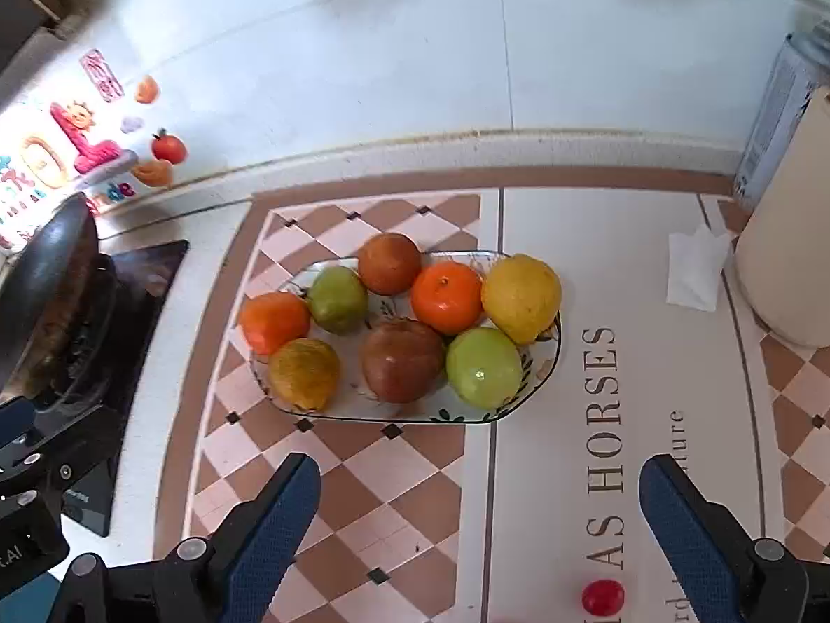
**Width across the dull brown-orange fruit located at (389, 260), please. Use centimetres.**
5.2 centimetres

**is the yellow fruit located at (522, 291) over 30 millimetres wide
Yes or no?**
yes

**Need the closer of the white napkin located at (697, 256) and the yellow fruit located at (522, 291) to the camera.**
the yellow fruit

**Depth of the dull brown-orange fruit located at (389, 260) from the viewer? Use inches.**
13.4 inches

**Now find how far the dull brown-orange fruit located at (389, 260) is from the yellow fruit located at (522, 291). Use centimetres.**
11.1 centimetres

